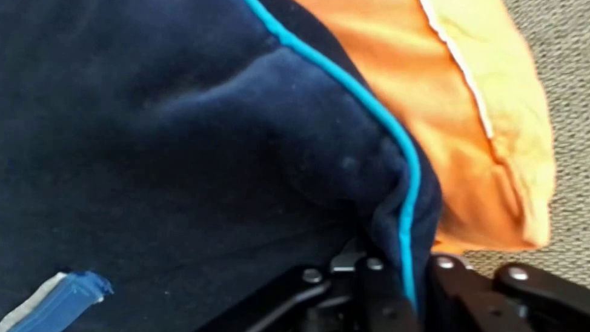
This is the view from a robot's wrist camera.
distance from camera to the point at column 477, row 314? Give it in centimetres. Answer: 9.4 cm, roughly.
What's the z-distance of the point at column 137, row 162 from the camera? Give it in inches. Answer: 5.9 in, roughly.
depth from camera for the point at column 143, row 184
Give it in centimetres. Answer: Approximately 15.2 cm.
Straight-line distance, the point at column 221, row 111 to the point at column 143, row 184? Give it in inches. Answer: Around 1.6 in, point to point.
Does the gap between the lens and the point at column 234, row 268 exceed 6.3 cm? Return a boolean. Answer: true
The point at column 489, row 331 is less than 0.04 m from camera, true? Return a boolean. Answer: false
